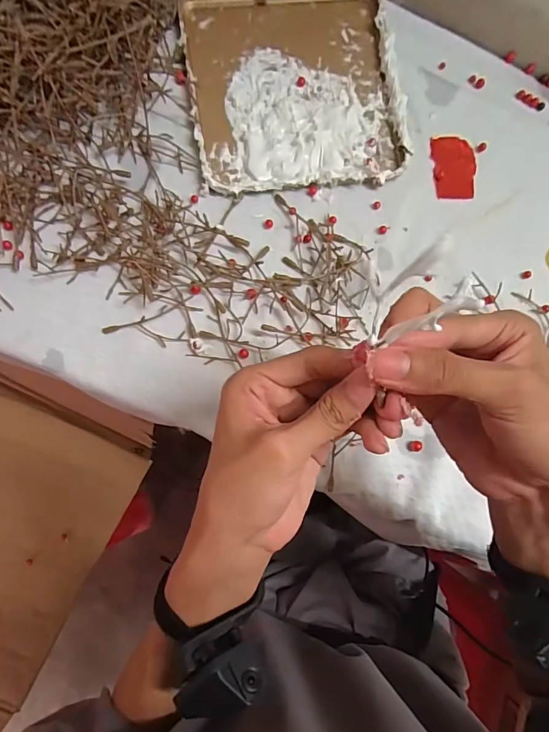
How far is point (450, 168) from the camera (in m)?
0.40
